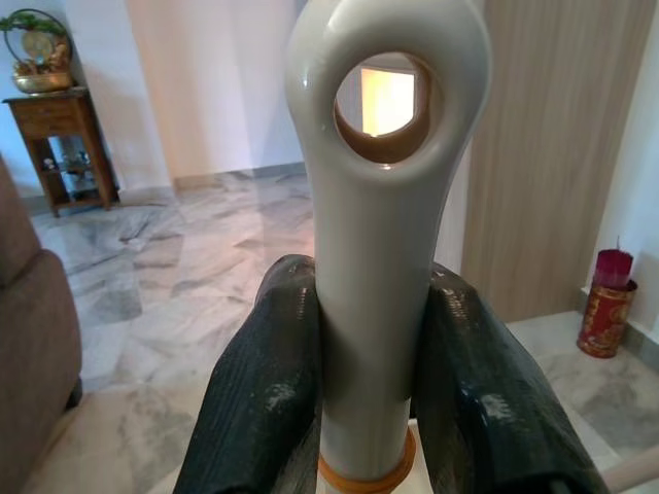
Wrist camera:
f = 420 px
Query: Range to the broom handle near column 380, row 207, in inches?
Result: The broom handle near column 380, row 207 sits about 2.5 in away.
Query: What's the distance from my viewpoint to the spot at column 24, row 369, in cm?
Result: About 87.1 cm from the camera.
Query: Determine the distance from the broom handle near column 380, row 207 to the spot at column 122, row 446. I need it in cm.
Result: ~120.3 cm
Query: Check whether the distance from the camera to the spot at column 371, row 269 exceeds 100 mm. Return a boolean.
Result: False
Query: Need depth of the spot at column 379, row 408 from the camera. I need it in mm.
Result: It's 83 mm away.
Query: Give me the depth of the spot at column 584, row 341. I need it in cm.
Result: Looks like 120.1 cm.
